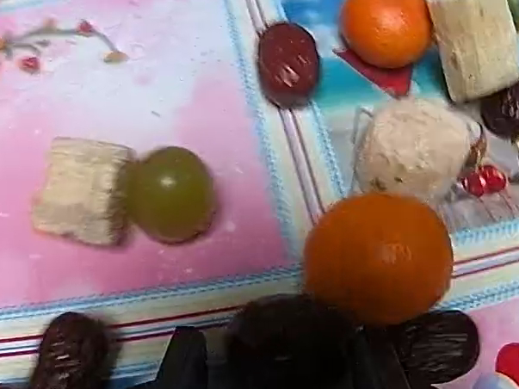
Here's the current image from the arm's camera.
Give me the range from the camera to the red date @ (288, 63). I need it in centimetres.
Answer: 16.2
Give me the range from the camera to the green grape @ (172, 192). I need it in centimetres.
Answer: 13.0
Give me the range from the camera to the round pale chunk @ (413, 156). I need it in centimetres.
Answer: 14.3
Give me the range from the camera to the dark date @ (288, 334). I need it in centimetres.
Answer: 11.0
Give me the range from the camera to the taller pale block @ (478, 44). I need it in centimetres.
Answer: 15.9
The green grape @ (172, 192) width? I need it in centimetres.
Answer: 2.3
